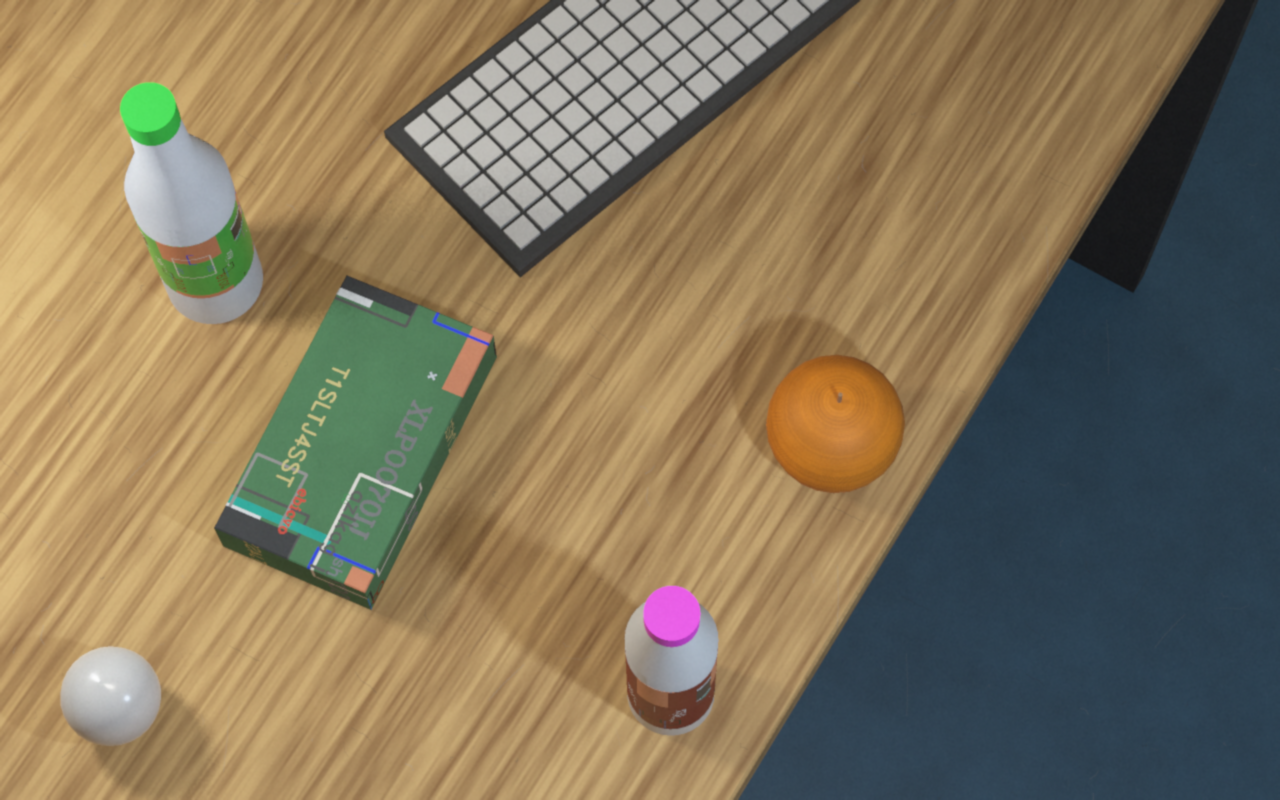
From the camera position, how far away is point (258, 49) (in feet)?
5.631

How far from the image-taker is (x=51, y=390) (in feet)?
5.356

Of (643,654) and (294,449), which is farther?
(294,449)

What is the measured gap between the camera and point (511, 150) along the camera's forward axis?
5.490 feet

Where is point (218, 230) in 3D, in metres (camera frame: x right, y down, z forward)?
(-0.243, -0.098, 1.542)

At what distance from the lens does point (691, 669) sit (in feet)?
4.726

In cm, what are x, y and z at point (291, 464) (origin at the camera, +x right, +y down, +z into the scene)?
(-20.5, 3.8, 157.5)

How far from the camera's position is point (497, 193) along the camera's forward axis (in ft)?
5.447

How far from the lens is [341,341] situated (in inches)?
63.11

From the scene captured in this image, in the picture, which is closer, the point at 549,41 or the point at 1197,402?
the point at 549,41

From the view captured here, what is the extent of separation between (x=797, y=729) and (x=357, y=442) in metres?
0.714

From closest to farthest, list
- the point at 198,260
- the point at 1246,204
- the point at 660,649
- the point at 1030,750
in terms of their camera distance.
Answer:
the point at 660,649 → the point at 198,260 → the point at 1030,750 → the point at 1246,204

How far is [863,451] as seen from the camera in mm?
1546

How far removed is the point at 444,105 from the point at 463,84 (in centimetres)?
1.9

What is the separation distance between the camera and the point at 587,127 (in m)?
1.675

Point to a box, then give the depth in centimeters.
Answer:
(357,442), 158.0 centimeters

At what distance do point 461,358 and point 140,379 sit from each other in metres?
0.202

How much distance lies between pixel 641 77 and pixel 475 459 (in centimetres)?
27.0
